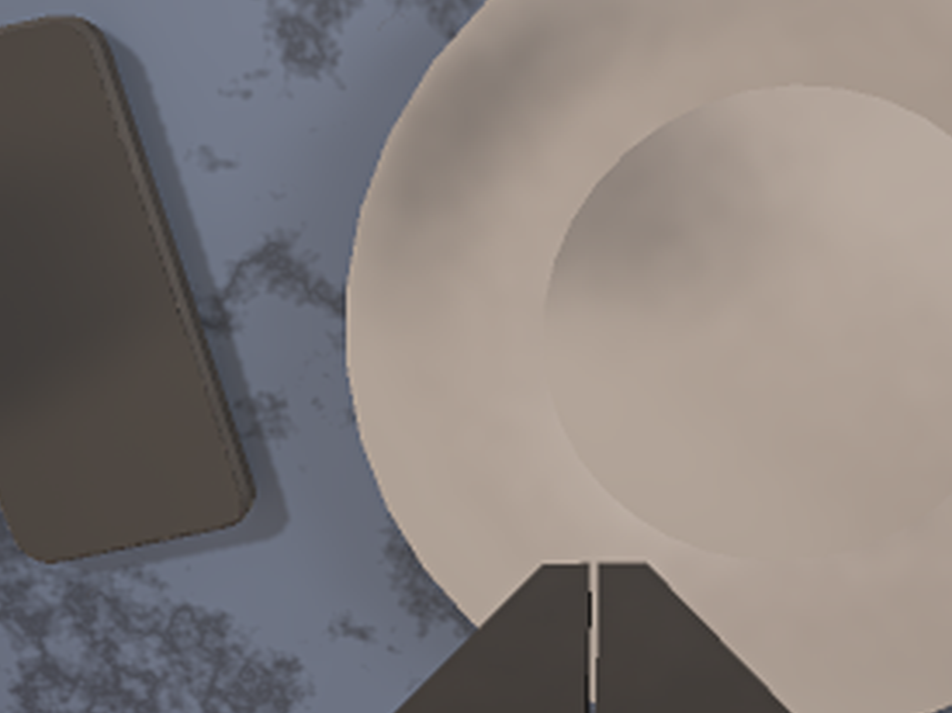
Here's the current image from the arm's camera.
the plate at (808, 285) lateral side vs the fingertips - Right.
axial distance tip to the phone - 132 millimeters.
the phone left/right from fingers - 145 millimeters left.
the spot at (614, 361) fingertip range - 137 millimeters.
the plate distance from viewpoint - 266 millimeters.
